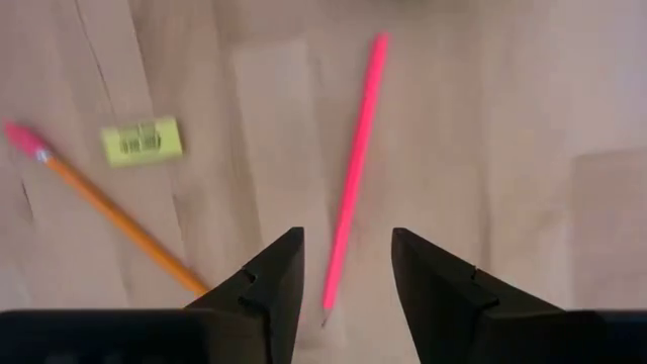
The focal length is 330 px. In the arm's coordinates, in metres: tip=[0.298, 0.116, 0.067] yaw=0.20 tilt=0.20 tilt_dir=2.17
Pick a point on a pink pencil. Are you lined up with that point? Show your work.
Pink pencil: pixel (353, 173)
Spot straight below the gripper: (350, 191)
Error right in the picture ≈ 0.002 m
Error up in the picture ≈ 0.011 m
Picture right, in the arm's axes = (cos(yaw), sin(yaw)) = (cos(0.20), sin(0.20)) = (0.980, 0.199)
Picture up, in the arm's axes = (-sin(yaw), cos(yaw)) = (-0.199, 0.980)
Move = error right × picture right + error up × picture up = 0.002 × (0.980, 0.199) + 0.011 × (-0.199, 0.980) = (0.000, 0.011) m
Goal = tip + move = (0.298, 0.116) + (0.000, 0.011) = (0.298, 0.127) m
Length of the move = √(0.000² + 0.011²) = 0.011 m
Lined up (within 0.02 m)? 0.011 < 0.02, so yes
